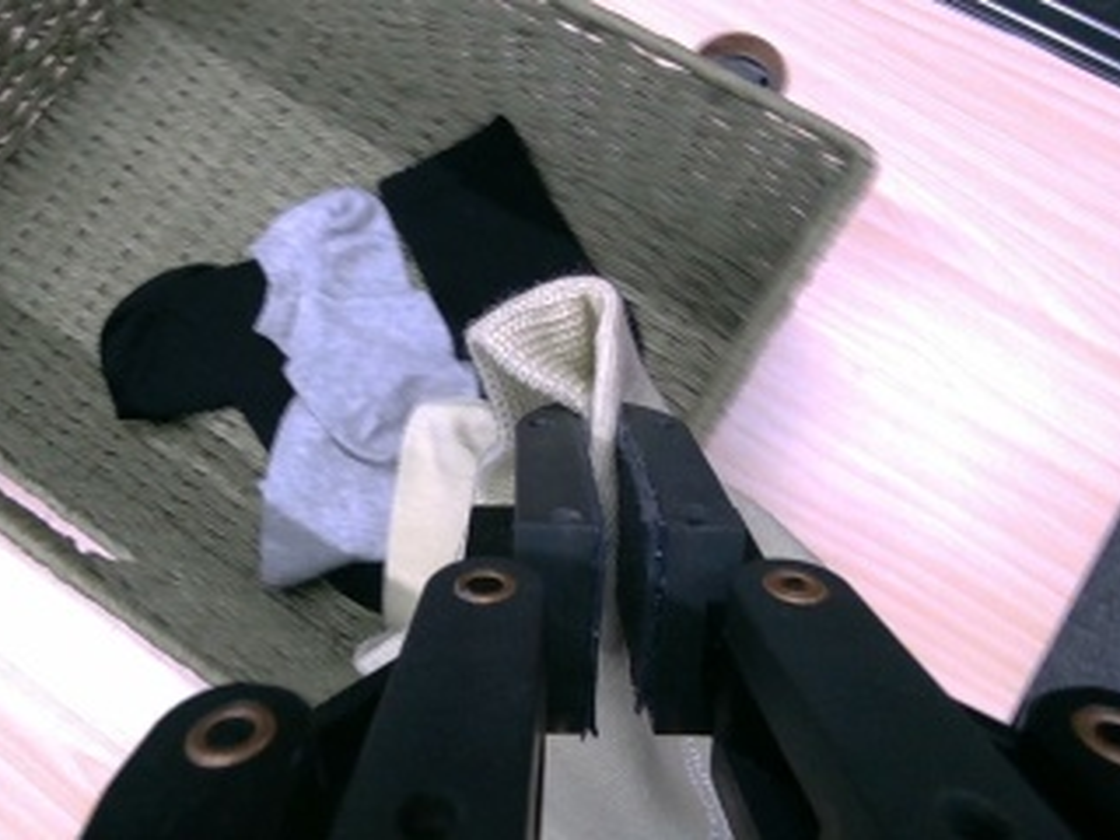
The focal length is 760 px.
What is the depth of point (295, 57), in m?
0.40
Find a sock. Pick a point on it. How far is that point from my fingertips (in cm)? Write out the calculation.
Where the fingertips would meet: pixel (587, 464), depth ≈ 11.2 cm
Sock: pixel (355, 327), depth ≈ 35.1 cm
Forward = object depth - fingertip depth = 35.1 - 11.2 = 23.9 cm
Right of the fingertips ≈ -8.8 cm
Down from the fingertips ≈ -4.9 cm
Total distance = √(forward² + right² + down²) = √(23.9² + (-8.8)² + (-4.9)²) = 25.9 cm
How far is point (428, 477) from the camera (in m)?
0.33
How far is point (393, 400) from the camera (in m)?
0.34
